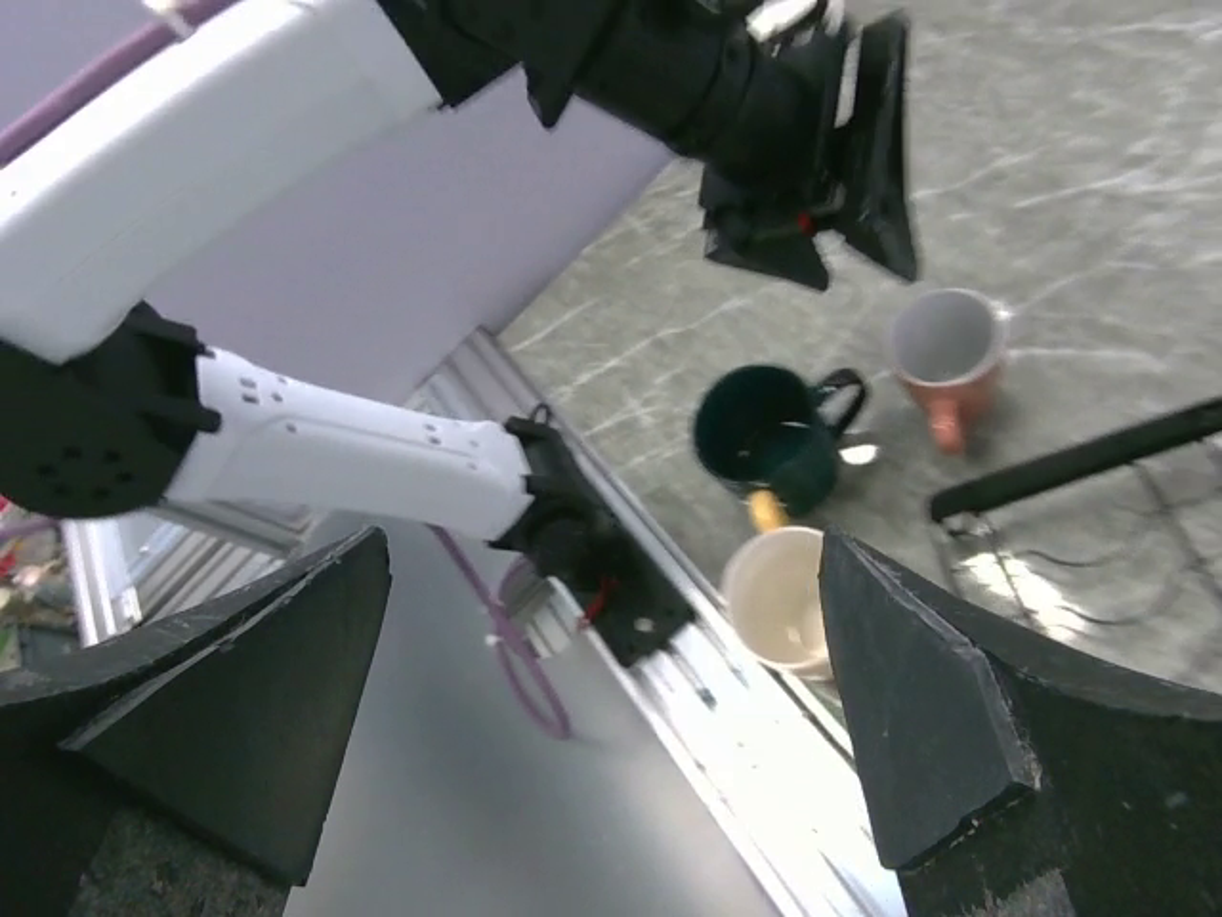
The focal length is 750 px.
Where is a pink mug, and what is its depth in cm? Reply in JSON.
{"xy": [948, 339], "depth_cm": 48.8}
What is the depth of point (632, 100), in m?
0.293
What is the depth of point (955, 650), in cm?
8.6
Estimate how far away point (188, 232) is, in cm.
26.9
